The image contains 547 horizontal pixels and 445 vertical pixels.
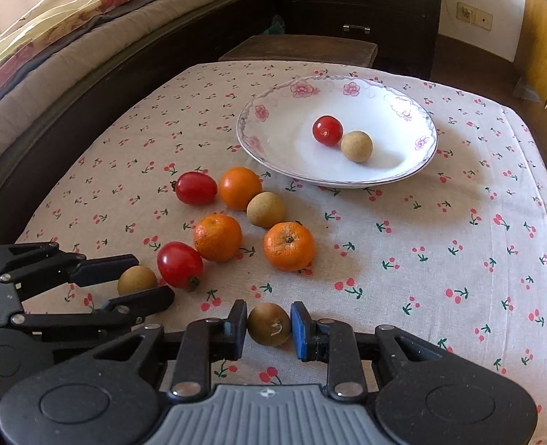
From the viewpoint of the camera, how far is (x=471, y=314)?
143 millimetres

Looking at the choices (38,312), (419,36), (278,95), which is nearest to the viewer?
(38,312)

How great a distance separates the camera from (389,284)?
0.550ft

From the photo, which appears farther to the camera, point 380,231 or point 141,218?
point 141,218

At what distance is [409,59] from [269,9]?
496 mm

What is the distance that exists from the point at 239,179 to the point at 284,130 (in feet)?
0.310

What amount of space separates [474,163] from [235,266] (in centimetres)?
24.9

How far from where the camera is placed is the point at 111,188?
26.0 centimetres

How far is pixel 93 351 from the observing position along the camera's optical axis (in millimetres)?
61

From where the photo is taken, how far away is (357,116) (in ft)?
0.882

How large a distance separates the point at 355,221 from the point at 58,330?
0.203 metres

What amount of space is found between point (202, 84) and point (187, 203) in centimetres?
25.7

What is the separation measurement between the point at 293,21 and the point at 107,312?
102.5 centimetres

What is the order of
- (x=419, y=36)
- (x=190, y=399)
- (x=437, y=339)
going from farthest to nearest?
(x=419, y=36) > (x=437, y=339) > (x=190, y=399)

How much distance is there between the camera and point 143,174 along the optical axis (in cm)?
26.5

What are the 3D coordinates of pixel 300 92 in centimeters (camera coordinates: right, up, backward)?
(3.1, 14.6, -28.6)

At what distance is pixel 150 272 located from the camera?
0.178m

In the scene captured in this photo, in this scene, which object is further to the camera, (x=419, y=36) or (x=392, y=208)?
(x=419, y=36)

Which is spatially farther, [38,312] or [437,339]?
[38,312]

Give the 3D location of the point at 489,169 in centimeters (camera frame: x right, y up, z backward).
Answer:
(21.7, 5.8, -21.2)

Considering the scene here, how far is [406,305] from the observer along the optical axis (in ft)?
0.515

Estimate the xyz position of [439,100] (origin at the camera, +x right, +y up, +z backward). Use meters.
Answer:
(0.222, 0.167, -0.294)

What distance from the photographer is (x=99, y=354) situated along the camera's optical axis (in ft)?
0.201
